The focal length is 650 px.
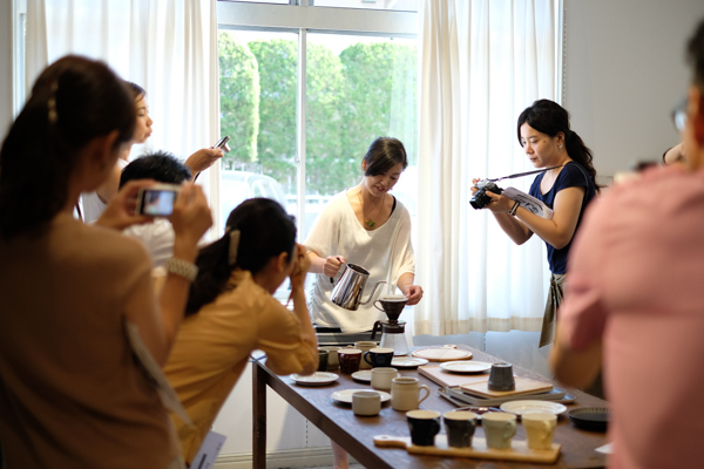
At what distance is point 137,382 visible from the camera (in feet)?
3.45

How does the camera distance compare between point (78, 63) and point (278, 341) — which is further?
point (278, 341)

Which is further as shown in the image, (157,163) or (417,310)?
(417,310)

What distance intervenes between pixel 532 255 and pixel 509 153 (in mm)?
608

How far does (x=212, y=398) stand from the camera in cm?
157

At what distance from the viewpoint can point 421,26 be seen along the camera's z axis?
362cm

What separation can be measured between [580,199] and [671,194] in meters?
1.96

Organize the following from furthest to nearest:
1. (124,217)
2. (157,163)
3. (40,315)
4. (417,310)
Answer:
(417,310), (157,163), (124,217), (40,315)

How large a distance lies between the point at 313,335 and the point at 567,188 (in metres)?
1.36

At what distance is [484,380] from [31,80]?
8.38 ft

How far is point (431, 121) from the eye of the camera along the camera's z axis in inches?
143

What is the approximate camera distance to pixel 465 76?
12.2 ft

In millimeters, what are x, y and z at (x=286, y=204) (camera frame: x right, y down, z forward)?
(-379, -174, 3783)

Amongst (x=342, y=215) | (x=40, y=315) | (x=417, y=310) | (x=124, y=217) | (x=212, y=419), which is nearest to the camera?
(x=40, y=315)

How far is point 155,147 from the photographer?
333 cm

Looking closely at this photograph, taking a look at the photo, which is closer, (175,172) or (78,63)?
(78,63)

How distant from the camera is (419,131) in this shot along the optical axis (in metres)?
3.64

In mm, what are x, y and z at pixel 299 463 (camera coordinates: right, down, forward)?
(-292, 1283, 3637)

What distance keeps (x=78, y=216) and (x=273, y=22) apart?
1.84 m

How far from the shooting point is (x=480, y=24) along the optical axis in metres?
3.70

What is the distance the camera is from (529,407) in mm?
1755

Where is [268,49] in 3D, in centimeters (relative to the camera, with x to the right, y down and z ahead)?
(-48, -105, 370)

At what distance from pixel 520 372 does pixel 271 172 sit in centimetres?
203
